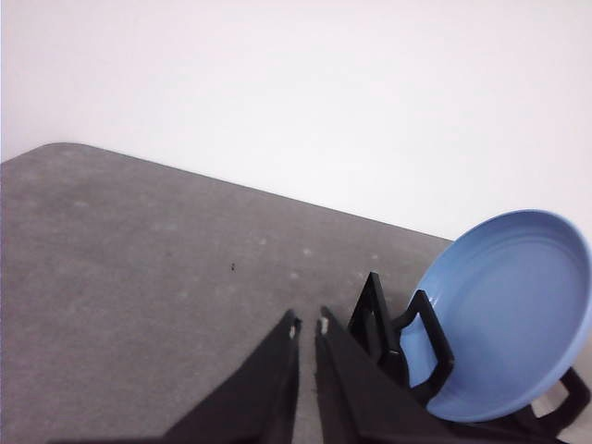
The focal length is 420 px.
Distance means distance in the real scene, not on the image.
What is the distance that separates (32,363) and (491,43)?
27.64 inches

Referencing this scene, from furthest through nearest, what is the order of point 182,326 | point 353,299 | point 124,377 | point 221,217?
point 221,217
point 353,299
point 182,326
point 124,377

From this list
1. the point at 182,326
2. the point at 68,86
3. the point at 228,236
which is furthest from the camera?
the point at 68,86

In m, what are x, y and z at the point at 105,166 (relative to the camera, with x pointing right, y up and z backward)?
(-0.332, 0.091, -0.695)

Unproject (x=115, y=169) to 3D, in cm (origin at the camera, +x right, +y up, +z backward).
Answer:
(-31.6, 8.5, -69.2)

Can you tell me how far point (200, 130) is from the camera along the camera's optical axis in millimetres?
735

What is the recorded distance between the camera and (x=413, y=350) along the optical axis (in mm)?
424

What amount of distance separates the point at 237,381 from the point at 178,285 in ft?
1.290

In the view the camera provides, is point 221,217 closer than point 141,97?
Yes

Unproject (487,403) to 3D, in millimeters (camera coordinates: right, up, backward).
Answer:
(135, -137, -318)

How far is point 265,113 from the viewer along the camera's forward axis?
2.346ft

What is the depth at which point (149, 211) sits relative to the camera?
59.2cm

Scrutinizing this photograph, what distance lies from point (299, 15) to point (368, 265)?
395mm

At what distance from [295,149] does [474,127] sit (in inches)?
11.94

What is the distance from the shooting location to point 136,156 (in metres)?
0.763

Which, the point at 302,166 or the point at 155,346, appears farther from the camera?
the point at 302,166

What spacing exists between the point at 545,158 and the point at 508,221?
1.281 feet

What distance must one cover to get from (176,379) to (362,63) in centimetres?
53.7

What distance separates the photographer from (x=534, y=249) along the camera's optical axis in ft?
1.257

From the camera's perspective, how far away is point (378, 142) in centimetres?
72.7

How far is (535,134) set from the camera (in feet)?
2.314

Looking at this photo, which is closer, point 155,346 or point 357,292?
point 155,346

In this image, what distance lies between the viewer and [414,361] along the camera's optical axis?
0.412m
